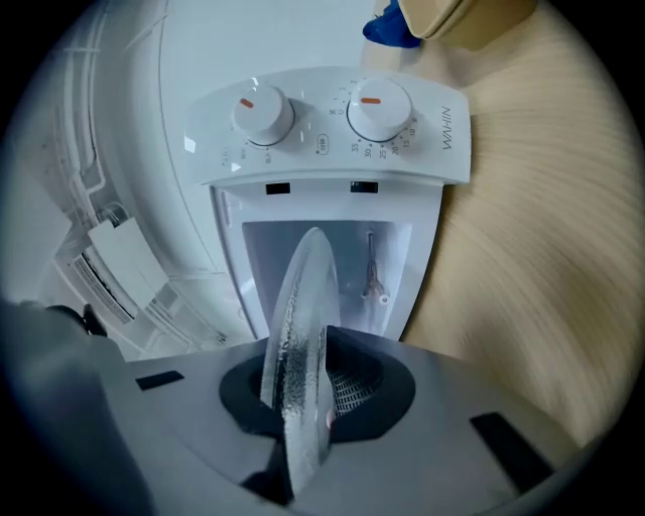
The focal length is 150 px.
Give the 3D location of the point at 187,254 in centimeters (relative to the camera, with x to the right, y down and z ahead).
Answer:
(-150.5, 0.2, 139.9)

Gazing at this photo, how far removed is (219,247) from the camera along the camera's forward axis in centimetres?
128.3

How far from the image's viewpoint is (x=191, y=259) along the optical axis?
1.438 m

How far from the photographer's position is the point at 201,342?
6.763ft

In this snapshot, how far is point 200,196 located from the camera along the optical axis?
3.200 feet

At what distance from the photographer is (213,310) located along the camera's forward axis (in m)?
2.117

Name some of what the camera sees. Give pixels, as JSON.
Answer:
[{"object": "turntable plate", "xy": [300, 301]}, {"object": "control panel", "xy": [323, 125]}]

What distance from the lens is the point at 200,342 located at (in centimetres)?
203.6

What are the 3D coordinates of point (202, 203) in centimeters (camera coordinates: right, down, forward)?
(-96.1, -41.4, 101.2)

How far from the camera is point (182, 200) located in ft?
3.279

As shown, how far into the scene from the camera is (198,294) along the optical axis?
188.0 centimetres
